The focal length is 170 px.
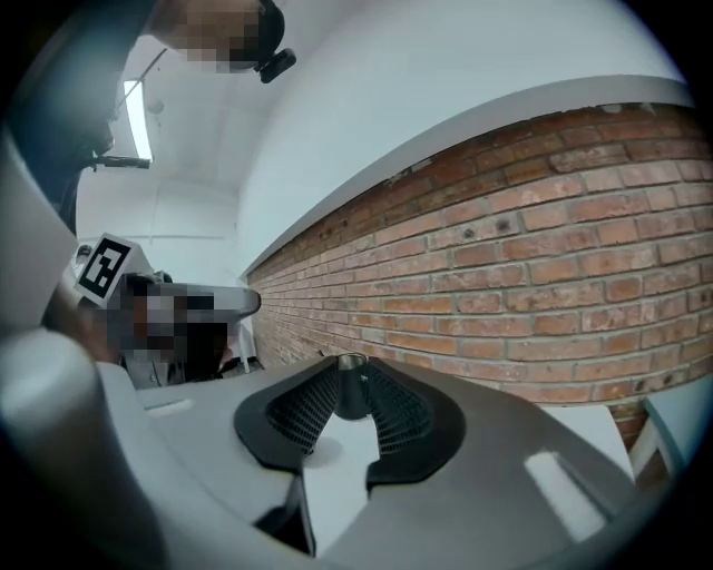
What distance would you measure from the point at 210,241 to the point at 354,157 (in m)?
2.886

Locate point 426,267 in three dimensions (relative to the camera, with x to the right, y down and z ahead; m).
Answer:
(0.198, -0.032, 0.446)

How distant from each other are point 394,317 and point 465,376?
0.880 feet

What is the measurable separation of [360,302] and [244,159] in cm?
277.1

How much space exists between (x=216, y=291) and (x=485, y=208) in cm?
51.1

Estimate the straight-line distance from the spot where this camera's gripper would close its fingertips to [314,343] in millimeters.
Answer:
888

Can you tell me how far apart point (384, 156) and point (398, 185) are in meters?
0.141

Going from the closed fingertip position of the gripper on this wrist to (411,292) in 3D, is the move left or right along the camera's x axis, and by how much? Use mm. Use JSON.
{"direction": "right", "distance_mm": 175}

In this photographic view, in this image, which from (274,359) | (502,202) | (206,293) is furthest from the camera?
(274,359)

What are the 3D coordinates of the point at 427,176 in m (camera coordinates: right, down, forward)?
(0.209, -0.297, 0.419)

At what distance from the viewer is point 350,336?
685 millimetres

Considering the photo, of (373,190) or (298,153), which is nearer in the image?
(373,190)

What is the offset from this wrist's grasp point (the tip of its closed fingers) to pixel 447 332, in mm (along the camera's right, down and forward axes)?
(253, 89, 298)

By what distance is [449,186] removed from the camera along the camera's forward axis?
379 millimetres

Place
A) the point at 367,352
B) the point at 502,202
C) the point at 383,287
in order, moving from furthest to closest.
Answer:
1. the point at 367,352
2. the point at 383,287
3. the point at 502,202

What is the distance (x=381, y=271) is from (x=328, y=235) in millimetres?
352

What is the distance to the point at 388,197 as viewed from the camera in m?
0.523

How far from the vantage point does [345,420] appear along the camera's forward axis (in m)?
0.356

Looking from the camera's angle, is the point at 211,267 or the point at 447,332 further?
the point at 211,267

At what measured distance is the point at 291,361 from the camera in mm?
1195

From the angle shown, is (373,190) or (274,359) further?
(274,359)

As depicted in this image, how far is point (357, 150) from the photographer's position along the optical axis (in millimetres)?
424

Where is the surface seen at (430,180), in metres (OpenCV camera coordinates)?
(0.215, -0.280, 0.414)

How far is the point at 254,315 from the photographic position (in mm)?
2114

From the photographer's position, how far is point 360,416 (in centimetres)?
35.5

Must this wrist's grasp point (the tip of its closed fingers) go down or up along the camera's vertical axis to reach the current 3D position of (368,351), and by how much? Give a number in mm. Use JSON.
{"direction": "down", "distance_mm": 225}

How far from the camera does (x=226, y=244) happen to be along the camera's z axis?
233.8cm
